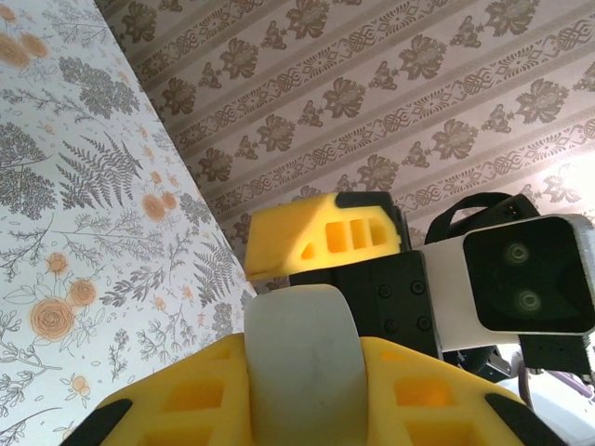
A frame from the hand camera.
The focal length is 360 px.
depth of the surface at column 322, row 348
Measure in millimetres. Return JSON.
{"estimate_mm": 74}
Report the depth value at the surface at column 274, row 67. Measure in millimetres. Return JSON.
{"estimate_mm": 617}
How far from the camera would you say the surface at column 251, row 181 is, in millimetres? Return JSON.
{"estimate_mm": 690}
